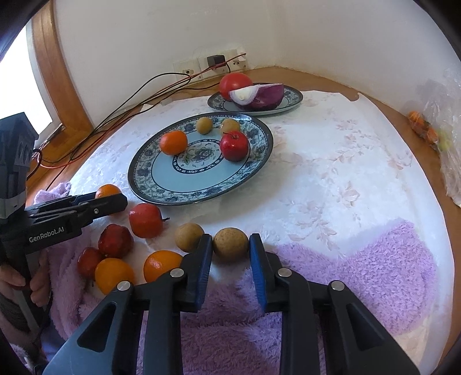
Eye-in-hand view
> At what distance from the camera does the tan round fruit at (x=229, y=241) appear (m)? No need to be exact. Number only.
0.11
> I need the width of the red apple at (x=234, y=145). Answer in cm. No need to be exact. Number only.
3
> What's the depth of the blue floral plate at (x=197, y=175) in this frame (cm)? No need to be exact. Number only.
18
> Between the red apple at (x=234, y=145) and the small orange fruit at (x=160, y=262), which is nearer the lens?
small orange fruit
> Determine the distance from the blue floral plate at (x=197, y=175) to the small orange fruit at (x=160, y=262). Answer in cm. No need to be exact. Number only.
10
